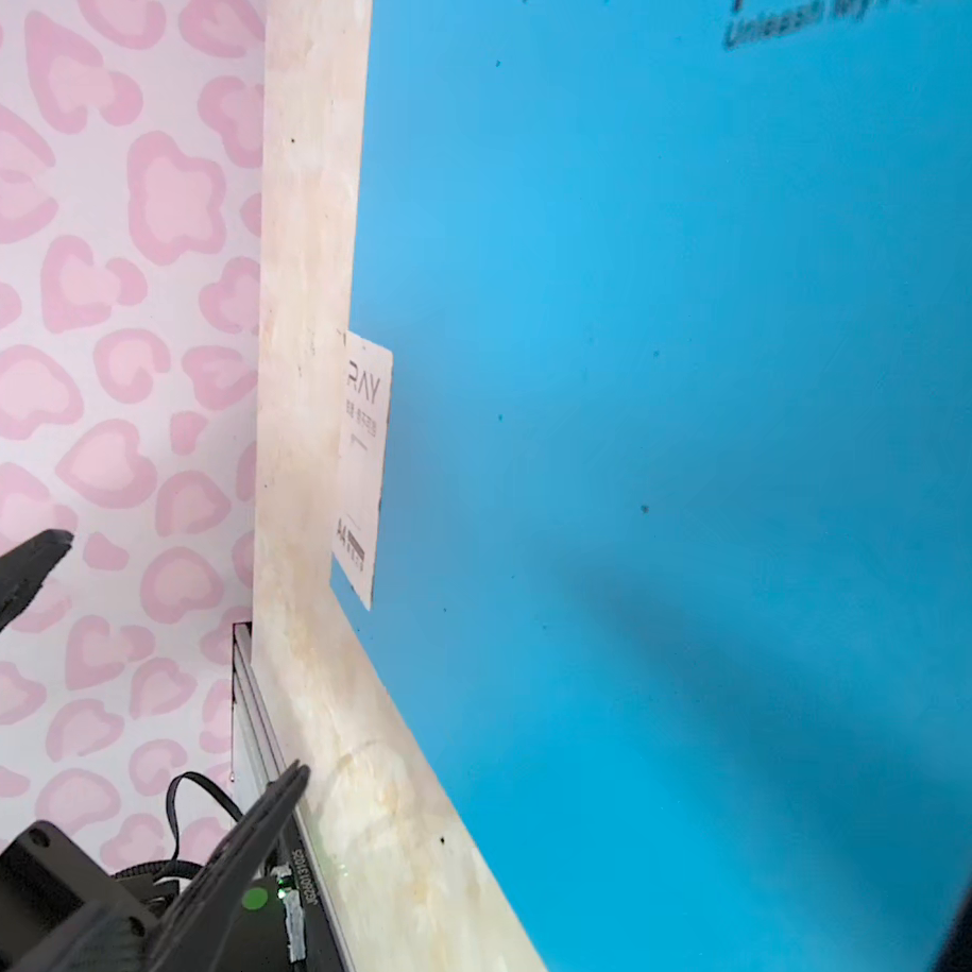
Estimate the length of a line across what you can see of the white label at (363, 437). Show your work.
True span ≈ 8.3 cm
Edges: (353, 590), (370, 341)
Span in pixels = √((370 - 353)² + (590 - 341)²) = 250 px
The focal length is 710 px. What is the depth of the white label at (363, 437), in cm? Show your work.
Depth = focal length · true span / span in pixels = 710 · 8.3 / 250 = 23.6 cm
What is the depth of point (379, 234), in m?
0.228
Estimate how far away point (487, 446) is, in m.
0.168
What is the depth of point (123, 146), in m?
0.545
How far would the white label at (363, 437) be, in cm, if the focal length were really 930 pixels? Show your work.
Depth = focal length · true span / span in pixels = 930 · 8.3 / 250 = 30.9 cm
